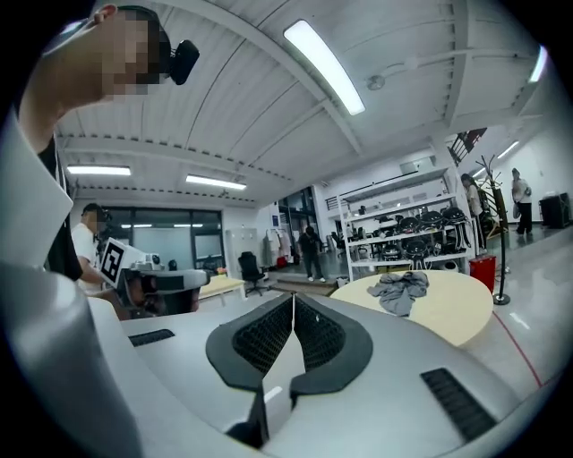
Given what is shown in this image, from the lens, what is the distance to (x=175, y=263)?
233.9cm

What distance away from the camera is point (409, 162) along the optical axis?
5.302 metres

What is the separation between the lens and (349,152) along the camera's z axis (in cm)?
257.2

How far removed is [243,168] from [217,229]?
2.417 m

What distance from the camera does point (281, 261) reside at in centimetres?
513.2

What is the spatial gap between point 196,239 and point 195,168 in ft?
7.062

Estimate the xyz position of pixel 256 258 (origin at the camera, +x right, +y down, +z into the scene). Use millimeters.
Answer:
(-1033, 902, 3791)

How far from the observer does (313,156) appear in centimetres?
262.1

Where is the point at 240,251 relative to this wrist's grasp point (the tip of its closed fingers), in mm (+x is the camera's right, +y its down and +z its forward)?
(-1486, 637, 3613)

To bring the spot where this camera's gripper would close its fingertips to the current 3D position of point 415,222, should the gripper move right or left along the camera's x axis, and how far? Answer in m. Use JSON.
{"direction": "right", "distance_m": 1.825}

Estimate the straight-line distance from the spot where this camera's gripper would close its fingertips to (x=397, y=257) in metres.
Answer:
2.359

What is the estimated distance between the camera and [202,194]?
345.4 centimetres

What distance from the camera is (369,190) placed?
6.660 ft

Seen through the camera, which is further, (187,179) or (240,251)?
(240,251)

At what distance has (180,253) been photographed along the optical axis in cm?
316.6

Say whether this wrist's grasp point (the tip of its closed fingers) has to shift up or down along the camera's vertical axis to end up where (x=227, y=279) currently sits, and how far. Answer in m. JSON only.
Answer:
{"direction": "down", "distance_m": 0.741}

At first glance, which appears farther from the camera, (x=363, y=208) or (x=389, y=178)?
(x=389, y=178)

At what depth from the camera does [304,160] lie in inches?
108.34

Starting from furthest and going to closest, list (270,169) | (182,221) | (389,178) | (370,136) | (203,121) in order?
(389,178)
(182,221)
(270,169)
(370,136)
(203,121)

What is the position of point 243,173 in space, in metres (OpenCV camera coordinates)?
(-0.978, -1.099, 2.549)

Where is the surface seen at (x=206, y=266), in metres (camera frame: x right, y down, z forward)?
(-2.556, 1.140, 3.552)

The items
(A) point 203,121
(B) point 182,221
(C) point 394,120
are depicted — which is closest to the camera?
(A) point 203,121

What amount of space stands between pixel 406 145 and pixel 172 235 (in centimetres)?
600.8

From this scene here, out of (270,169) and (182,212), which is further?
(182,212)

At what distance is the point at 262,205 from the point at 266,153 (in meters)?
2.450

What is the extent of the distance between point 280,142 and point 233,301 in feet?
11.580

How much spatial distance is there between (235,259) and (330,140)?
3.675 meters
